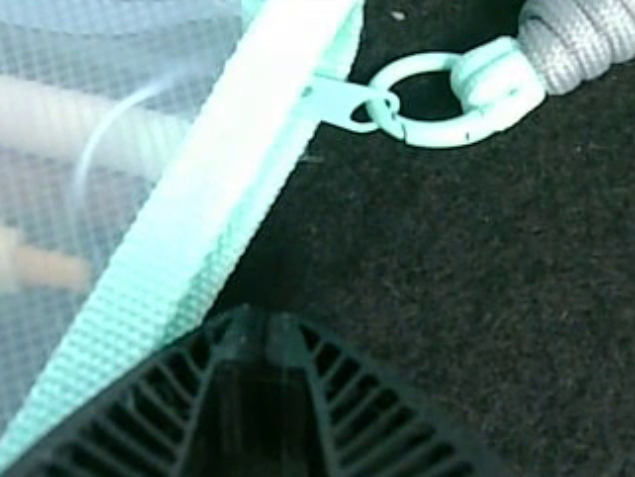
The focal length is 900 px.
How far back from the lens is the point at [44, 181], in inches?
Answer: The depth is 6.2 in.
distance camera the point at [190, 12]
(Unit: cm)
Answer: I'd estimate 16.0 cm.
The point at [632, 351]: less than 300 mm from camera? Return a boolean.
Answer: true
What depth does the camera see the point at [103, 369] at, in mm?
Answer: Roughly 133 mm from the viewpoint.
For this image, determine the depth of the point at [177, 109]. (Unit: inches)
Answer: 6.2 in or so.
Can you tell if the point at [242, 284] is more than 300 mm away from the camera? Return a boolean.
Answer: false
